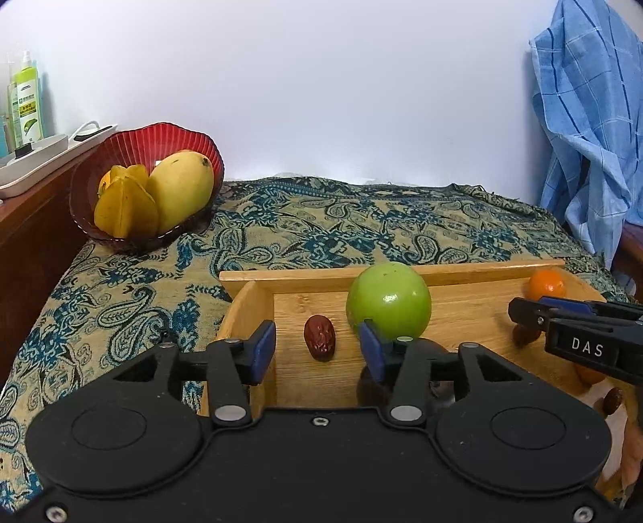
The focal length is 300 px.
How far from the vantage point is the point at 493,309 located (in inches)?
9.37

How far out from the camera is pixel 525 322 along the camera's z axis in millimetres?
182

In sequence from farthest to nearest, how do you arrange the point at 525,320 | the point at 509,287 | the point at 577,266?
the point at 577,266, the point at 509,287, the point at 525,320

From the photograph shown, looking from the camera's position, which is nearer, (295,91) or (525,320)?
(525,320)

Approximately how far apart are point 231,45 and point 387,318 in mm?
513

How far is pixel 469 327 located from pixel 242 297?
0.181 metres

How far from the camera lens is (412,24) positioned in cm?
42.2

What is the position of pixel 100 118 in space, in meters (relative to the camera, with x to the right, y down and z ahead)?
(-0.443, -0.274, 0.440)

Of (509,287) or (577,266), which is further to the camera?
(577,266)

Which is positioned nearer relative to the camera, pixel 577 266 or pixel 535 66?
pixel 577 266

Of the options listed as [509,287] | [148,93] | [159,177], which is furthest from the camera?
[148,93]

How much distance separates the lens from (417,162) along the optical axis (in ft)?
1.923

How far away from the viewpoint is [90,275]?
0.887 ft

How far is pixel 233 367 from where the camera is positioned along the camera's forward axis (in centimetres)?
8.2

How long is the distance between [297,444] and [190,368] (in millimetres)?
54

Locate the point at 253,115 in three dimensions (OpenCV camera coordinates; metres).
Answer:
(-0.122, -0.254, 0.501)

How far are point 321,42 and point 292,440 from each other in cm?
56.4

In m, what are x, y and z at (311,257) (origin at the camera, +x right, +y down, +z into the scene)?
(-0.009, 0.003, 0.303)

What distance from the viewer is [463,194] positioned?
1.704 feet

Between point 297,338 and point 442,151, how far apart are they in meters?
0.539

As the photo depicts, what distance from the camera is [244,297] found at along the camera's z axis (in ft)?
0.674

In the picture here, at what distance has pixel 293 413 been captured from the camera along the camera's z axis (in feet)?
0.201

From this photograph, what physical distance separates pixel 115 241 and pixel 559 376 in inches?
17.76
